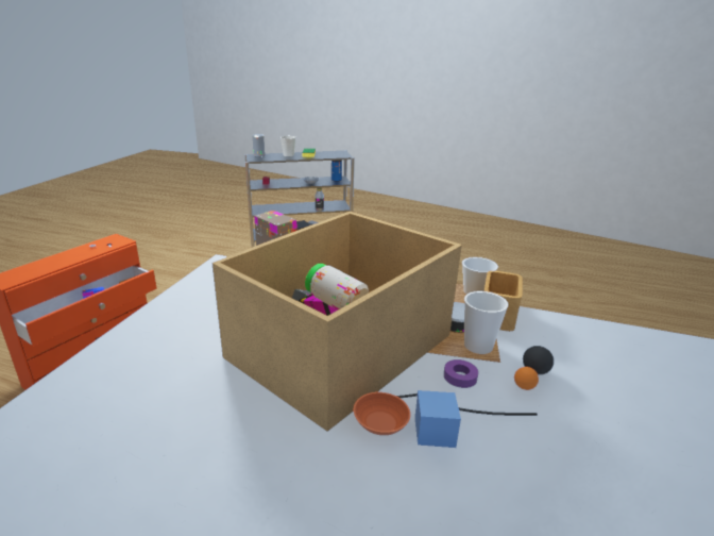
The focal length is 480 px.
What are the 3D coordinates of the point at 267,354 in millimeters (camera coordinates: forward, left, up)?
(856, 163, -158)

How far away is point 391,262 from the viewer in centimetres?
111.4

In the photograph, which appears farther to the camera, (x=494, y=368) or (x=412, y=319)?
(x=494, y=368)

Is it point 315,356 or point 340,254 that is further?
point 340,254

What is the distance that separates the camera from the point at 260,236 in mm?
1248

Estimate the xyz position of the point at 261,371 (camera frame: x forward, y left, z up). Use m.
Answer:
(0.888, 0.179, -0.196)

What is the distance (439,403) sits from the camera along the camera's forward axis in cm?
79.6

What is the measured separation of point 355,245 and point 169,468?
0.65 m

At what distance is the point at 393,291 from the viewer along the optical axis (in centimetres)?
83.7

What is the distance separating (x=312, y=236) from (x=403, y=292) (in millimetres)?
297

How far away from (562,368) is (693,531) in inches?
13.79

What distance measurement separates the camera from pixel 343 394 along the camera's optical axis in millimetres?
812

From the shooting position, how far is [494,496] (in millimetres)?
715

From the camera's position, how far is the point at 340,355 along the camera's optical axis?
76.7cm

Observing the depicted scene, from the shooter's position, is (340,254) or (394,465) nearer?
(394,465)

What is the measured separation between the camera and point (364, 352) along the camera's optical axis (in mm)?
824

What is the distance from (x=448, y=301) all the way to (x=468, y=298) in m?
0.04

